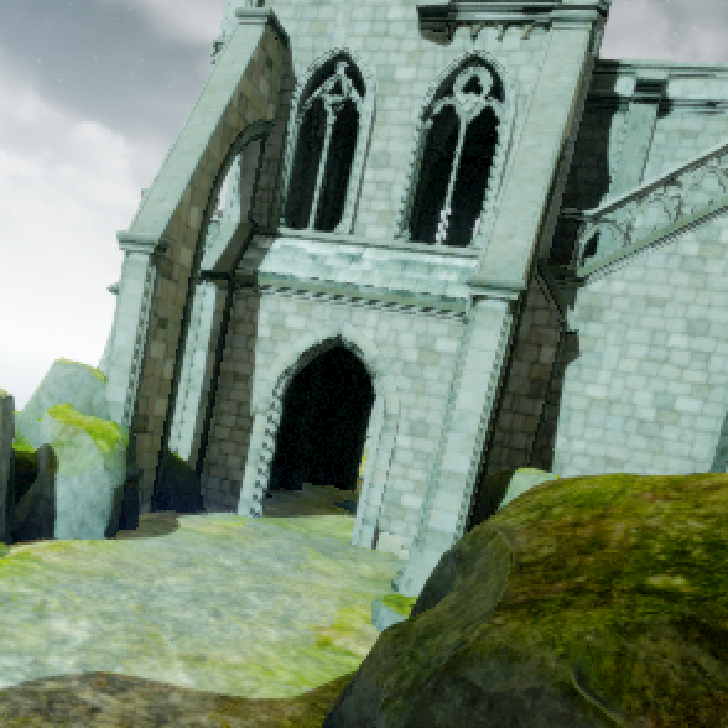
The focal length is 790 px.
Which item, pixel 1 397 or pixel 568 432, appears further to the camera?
pixel 568 432

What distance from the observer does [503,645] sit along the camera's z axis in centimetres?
608

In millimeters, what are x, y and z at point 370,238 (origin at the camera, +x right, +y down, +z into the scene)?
(6, -2855, 20079)

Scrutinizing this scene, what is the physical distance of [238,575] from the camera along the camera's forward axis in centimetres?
1326

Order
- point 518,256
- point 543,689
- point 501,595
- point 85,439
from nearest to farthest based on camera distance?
point 543,689, point 501,595, point 85,439, point 518,256

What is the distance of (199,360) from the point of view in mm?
19824

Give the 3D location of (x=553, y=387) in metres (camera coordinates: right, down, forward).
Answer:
(4.28, 0.70, 19.79)

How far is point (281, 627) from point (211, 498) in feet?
30.8

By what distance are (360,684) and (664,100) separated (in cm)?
1881

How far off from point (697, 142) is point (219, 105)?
38.6ft

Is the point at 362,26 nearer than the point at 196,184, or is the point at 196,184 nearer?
the point at 196,184

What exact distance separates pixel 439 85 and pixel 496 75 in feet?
4.08

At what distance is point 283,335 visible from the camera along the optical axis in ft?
64.9

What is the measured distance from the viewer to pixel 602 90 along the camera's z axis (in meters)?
22.5

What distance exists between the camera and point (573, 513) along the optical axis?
8100mm

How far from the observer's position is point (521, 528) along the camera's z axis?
8110mm

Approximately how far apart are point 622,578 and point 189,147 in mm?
13848

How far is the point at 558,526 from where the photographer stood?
7900mm

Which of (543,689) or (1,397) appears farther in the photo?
(1,397)

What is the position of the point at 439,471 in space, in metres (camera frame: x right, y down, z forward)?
(1.30, 2.00, 14.59)

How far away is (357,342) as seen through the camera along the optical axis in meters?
19.3

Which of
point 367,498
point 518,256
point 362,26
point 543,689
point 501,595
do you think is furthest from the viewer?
point 362,26

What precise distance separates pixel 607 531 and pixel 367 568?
9.36 metres
